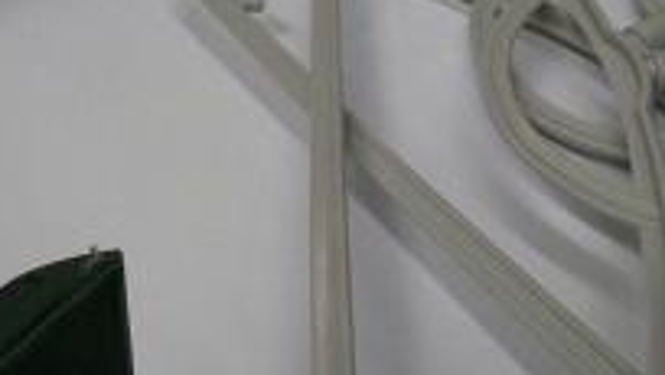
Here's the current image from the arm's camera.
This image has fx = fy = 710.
The spot at (422, 30) lies at roughly 28.5 cm from the camera.
Relative to the camera, the spot at (249, 246) sits at a depth of 23.0 cm.
In this image, the depth of the spot at (14, 24) is roughly 33.6 cm.
The spot at (193, 285) is more remote from the camera than the spot at (653, 203) by 2.9 cm.
Measured from the camera, the spot at (594, 158) is 22.7 cm away.
